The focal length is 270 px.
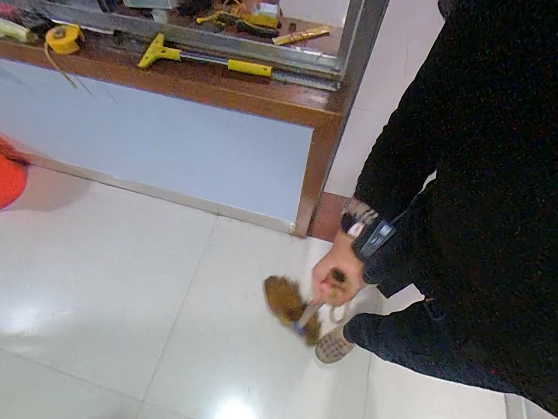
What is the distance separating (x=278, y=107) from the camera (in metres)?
0.586

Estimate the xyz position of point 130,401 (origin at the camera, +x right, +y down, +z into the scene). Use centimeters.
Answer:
(-57.5, 74.4, 105.7)

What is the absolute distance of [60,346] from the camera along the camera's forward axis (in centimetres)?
107.1

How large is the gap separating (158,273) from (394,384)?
1133 millimetres

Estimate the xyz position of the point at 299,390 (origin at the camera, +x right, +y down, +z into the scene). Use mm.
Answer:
(85, 738, 1107)

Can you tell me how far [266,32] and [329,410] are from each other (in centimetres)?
133.6

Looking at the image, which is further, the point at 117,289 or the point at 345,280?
the point at 117,289

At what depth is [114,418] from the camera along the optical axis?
3.414 feet

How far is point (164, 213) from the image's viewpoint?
1317 millimetres

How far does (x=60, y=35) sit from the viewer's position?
1.978 ft

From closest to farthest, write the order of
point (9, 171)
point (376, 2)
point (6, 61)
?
point (376, 2)
point (6, 61)
point (9, 171)

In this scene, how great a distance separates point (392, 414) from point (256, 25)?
146.6cm

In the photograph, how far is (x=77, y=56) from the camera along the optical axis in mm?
604

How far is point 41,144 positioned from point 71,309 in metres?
0.689

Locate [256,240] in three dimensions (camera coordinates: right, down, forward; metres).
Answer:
(-0.107, 0.148, 1.314)

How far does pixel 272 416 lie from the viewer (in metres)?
1.076

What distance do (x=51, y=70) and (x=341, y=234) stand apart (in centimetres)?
83.4

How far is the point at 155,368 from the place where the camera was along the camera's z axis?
3.524 feet

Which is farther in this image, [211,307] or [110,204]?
[110,204]

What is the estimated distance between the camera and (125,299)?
3.776 ft

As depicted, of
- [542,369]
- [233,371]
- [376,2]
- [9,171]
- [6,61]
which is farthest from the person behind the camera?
[9,171]

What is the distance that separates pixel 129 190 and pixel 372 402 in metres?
1.501

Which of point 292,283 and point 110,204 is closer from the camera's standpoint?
point 292,283
